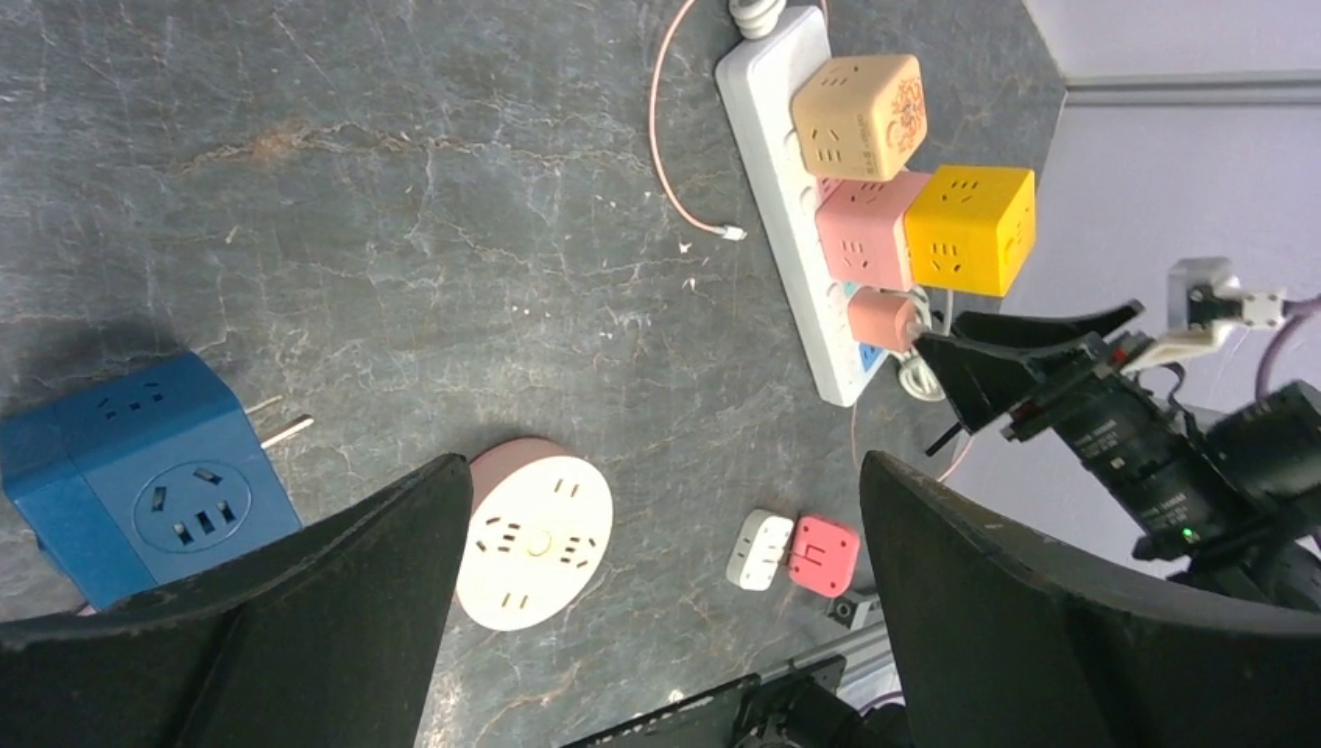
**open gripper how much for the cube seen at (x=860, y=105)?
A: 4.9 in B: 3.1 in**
B

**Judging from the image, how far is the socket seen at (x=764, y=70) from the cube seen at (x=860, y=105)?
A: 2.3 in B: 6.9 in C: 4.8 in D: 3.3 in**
A

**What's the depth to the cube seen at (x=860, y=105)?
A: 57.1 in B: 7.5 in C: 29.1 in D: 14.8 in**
D

